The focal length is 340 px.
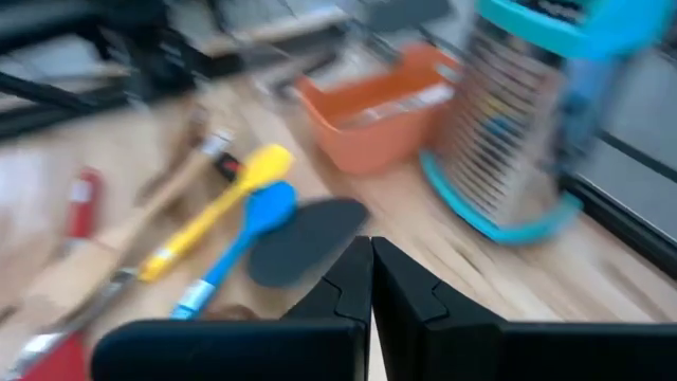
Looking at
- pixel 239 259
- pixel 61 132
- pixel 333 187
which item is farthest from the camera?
pixel 61 132

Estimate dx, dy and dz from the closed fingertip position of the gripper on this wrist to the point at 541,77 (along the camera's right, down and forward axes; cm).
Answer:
(13.2, -9.9, 13.2)

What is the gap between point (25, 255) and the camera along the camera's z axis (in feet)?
1.188

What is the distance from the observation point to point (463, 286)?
1.052 ft

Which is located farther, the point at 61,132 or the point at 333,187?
the point at 61,132

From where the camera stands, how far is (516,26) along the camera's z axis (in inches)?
9.43

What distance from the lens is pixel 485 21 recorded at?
10.60 inches

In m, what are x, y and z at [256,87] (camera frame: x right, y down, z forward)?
(-0.139, -0.177, 0.580)

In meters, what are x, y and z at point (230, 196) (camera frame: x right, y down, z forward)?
(-0.120, 0.004, 0.379)

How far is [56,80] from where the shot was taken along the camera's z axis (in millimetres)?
625

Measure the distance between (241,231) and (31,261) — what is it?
0.713 ft

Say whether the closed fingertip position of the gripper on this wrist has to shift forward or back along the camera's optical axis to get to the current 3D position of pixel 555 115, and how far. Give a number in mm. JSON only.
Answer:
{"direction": "forward", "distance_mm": 144}

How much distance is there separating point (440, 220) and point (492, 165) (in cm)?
8.8

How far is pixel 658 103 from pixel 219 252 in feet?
8.299

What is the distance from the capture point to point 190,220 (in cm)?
39.1

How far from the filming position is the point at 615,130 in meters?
1.791

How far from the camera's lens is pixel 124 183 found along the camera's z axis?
440mm

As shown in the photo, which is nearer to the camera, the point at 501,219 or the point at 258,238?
the point at 501,219

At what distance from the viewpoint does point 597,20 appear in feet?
0.667

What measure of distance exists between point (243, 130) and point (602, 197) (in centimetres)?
45.0

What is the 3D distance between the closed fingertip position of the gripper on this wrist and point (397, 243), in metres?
0.255

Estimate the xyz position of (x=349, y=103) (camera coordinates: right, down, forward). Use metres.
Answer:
(0.015, -0.127, 0.489)

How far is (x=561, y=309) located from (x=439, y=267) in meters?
0.108

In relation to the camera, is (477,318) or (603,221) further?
(603,221)

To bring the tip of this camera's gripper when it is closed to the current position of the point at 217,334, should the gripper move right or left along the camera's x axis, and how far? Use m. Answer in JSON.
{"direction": "left", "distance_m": 0.023}

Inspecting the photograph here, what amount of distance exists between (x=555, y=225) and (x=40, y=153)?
669 millimetres

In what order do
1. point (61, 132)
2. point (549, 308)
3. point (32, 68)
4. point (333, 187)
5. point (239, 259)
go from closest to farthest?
point (549, 308) → point (239, 259) → point (333, 187) → point (61, 132) → point (32, 68)
